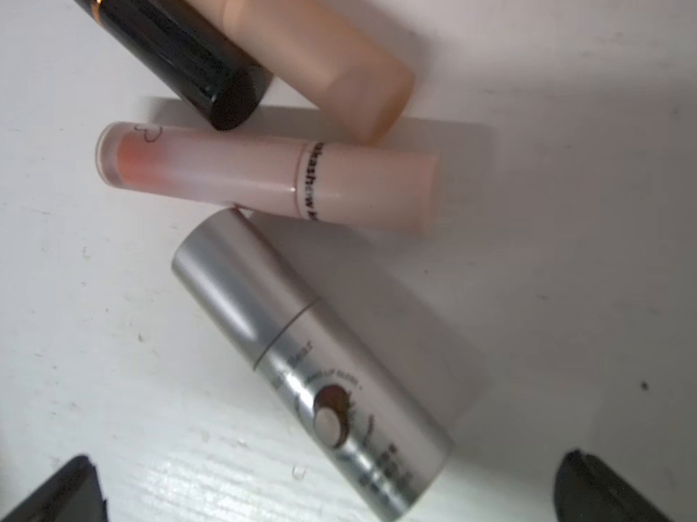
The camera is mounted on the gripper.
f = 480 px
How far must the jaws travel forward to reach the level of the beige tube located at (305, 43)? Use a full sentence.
The axial distance from the jaws to the beige tube located at (305, 43) is 5.7 centimeters.
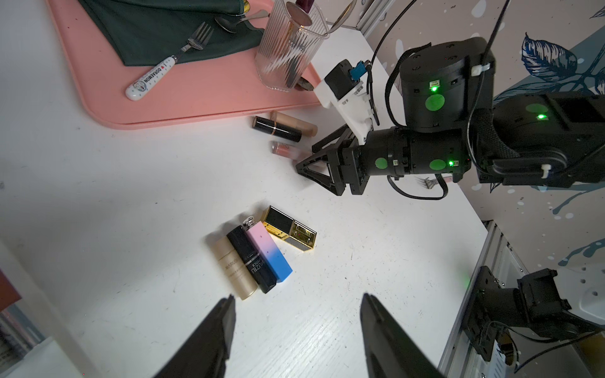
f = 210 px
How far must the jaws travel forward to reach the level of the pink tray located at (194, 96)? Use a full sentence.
The axial distance from the jaws to the pink tray is 25.5 centimeters.
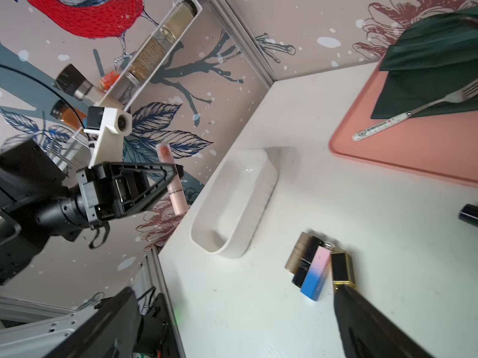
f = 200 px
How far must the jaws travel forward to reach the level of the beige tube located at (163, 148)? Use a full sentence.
The axial distance from the jaws to the beige tube located at (163, 148) is 20.0 centimeters.
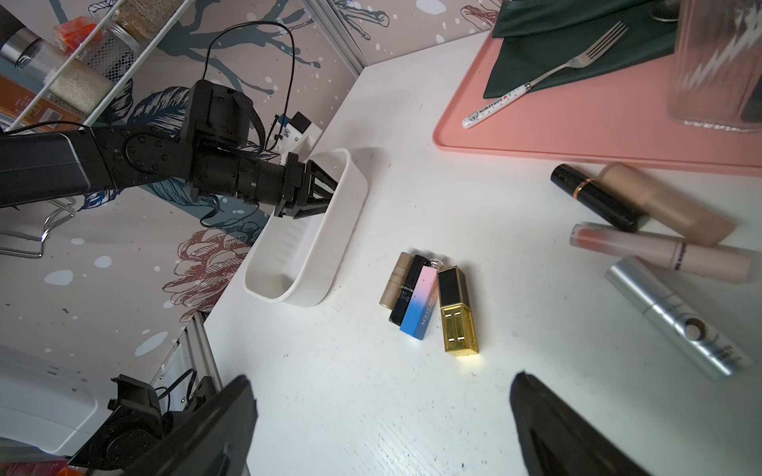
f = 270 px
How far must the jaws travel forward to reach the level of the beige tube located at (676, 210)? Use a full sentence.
The axial distance from the jaws to the beige tube located at (676, 210) is 11.8 centimeters.
